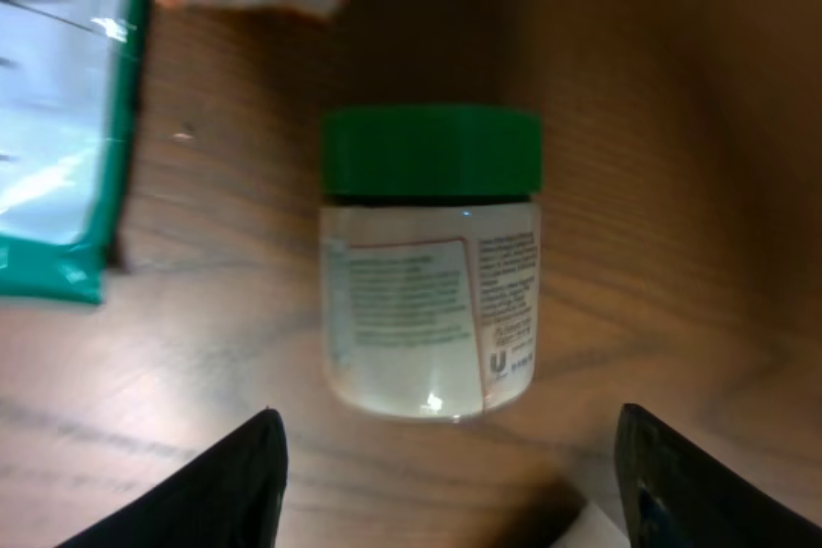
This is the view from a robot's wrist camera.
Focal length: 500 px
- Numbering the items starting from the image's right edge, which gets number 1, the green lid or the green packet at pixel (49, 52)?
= the green lid
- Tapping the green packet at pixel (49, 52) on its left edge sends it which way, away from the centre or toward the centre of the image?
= toward the centre
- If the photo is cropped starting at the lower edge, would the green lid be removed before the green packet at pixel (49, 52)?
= yes
